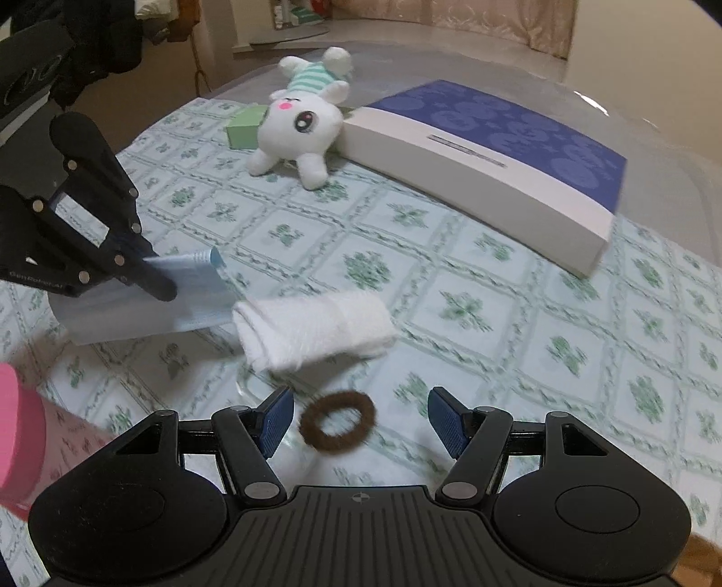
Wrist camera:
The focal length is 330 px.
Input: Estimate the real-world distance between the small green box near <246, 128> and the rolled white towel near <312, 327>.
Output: 0.391 m.
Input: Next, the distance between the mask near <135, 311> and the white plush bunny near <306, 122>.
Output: 0.279 m.
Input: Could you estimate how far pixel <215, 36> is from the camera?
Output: 1.122 m.
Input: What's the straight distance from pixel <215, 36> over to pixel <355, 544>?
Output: 1.862 m.
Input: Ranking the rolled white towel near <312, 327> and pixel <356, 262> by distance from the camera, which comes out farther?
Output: Pixel <356, 262>.
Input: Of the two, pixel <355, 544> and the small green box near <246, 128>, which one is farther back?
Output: The small green box near <246, 128>.
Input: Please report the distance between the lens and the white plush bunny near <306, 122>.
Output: 0.346 m.
